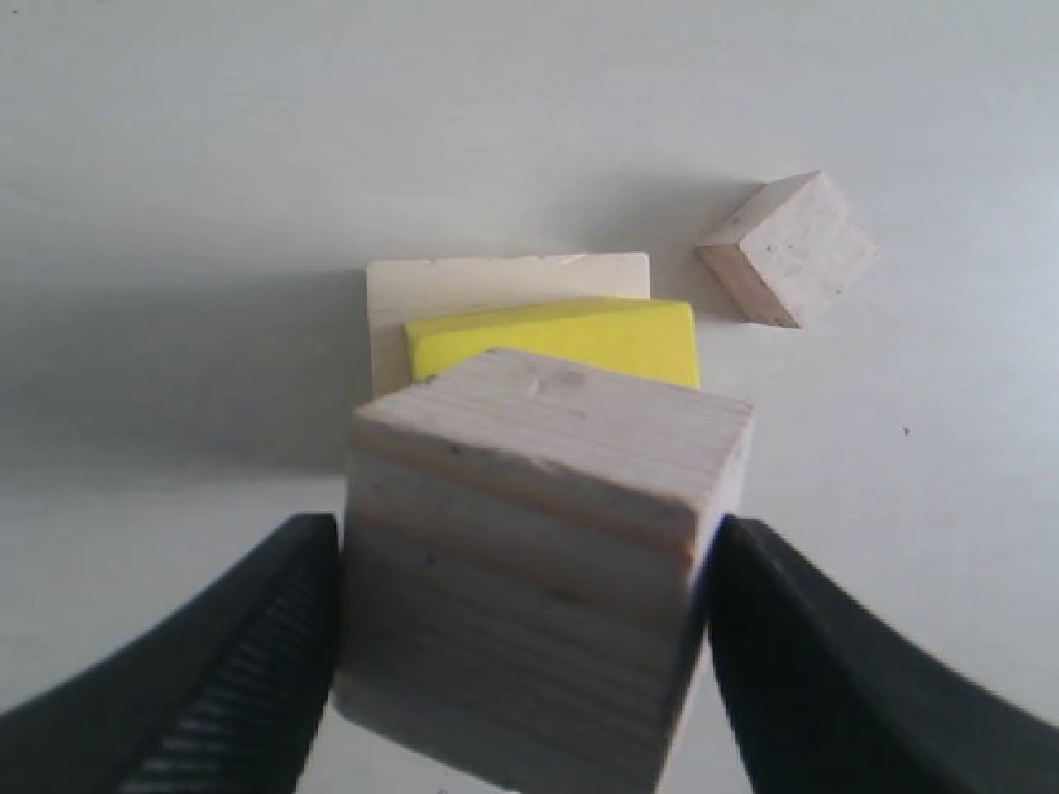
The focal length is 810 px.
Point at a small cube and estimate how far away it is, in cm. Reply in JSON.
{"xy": [791, 248], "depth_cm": 28.0}
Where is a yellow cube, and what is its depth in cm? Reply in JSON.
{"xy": [619, 334], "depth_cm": 17.1}
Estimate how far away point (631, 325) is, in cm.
17.2
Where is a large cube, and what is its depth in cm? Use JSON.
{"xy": [538, 497], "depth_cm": 9.6}
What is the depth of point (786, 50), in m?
0.313
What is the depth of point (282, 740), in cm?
9.6
